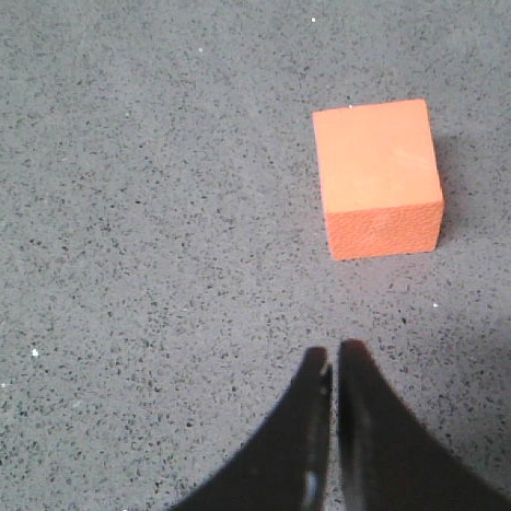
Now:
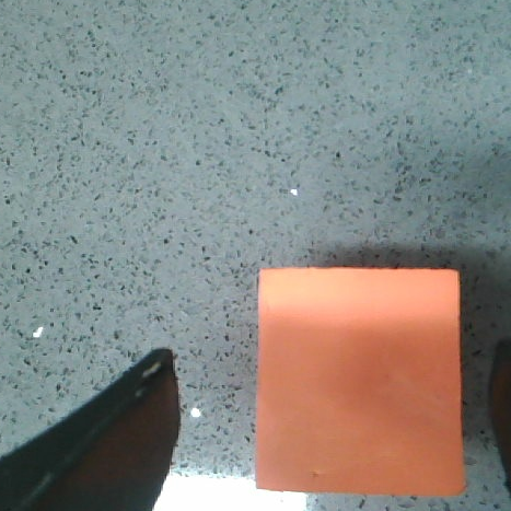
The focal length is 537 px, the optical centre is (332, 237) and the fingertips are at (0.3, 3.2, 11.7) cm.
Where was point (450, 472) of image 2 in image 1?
[433, 190]
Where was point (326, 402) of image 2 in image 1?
[359, 168]
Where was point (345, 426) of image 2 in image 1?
[371, 177]
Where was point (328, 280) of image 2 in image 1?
[353, 112]
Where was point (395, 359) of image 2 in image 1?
[394, 143]
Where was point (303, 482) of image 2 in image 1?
[352, 206]
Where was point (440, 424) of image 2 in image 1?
[424, 169]
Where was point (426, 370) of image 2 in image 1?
[412, 145]
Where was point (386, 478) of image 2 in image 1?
[398, 198]
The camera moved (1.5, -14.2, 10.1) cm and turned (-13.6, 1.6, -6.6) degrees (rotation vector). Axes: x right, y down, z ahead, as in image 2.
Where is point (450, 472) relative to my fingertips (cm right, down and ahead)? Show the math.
Same point in image 1: (433, 190)
Lens distortion: small
With the camera's turn undone = (433, 190) rotated by (13.6, -1.6, 6.6) degrees = (434, 69)
Shift in y = 69 - 472 = -403 px
Pixels from centre = 69 - 237 = -168 px
Depth = (focal length * move down - pixels from centre * move ahead) / shift = (537 * (-14.2) - (-168) * 10.1) / (-403) = (-7625.4 - (-1696.8)) / (-403) = -5928.6 / (-403) = 14.7 cm
Right of the camera = (x - centre x) * depth / focal length = (450 - 332) * 14.7 / 537 = 3.2 cm
Down from the camera = (y - centre y) * depth / focal length = (472 - 237) * 14.7 / 537 = 6.4 cm
From the fingertips = (right, down, depth) - fingertips = (3.2, 6.4, 14.7) - (0.3, 3.2, 11.7) = (2.9, 3.2, 3.0) cm
Between the fingers? no
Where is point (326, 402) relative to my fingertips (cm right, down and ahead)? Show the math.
Same point in image 1: (359, 168)
Lens distortion: small
With the camera's turn undone = (359, 168) rotated by (13.6, -1.6, 6.6) degrees = (361, 35)
Shift in y = 35 - 402 = -367 px
Pixels from centre = 35 - 237 = -202 px
Depth = (focal length * move down - pixels from centre * move ahead) / shift = (537 * (-14.2) - (-202) * 10.1) / (-367) = (-7625.4 - (-2040.2)) / (-367) = -5585.2 / (-367) = 15.2 cm
Right of the camera = (x - centre x) * depth / focal length = (326 - 332) * 15.2 / 537 = -0.2 cm
Down from the camera = (y - centre y) * depth / focal length = (402 - 237) * 15.2 / 537 = 4.7 cm
From the fingertips = (right, down, depth) - fingertips = (-0.2, 4.7, 15.2) - (0.3, 3.2, 11.7) = (-0.5, 1.5, 3.5) cm
Between the fingers? no
